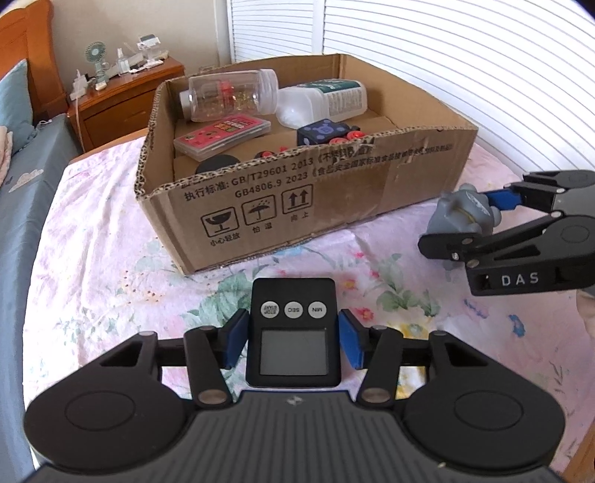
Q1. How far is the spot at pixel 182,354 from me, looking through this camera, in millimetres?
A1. Close to 92 mm.

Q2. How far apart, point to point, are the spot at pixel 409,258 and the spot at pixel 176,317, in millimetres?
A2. Estimated: 169 mm.

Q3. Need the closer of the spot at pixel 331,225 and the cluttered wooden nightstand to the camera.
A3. Closer: the spot at pixel 331,225

